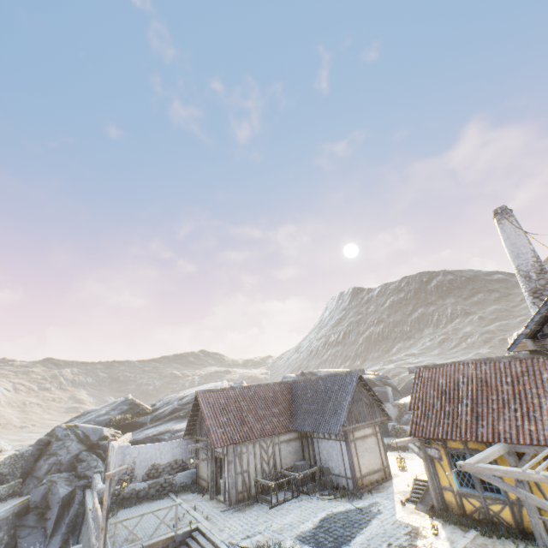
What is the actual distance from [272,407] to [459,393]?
38.4 feet

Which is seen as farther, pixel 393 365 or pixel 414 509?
pixel 393 365

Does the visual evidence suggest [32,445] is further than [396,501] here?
Yes

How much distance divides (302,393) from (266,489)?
20.2 feet

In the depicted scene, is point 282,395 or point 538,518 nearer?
point 538,518

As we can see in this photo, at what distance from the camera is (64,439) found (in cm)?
2445

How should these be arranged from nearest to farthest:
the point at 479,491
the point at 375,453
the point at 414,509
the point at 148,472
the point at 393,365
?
the point at 479,491 < the point at 414,509 < the point at 375,453 < the point at 148,472 < the point at 393,365

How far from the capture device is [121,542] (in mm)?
12391

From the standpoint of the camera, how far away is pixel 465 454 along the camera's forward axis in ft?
36.1

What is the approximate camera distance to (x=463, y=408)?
38.1 feet

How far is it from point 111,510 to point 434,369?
2010 cm

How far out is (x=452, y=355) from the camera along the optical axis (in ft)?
205

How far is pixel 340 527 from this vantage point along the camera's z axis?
37.4 feet

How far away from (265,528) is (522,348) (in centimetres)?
1258

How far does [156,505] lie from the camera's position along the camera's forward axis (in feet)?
53.4

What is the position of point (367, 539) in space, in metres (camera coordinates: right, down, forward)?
(3.53, 10.02, 10.33)

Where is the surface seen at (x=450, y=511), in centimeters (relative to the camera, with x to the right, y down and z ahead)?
(719, 967, 1115)

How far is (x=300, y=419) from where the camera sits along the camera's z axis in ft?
59.4

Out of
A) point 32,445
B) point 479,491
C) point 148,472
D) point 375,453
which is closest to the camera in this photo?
point 479,491

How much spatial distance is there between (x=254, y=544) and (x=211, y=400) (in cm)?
837

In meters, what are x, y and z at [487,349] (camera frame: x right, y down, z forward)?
(44.91, 15.93, 57.59)

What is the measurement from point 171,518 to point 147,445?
596cm

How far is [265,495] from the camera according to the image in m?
15.7
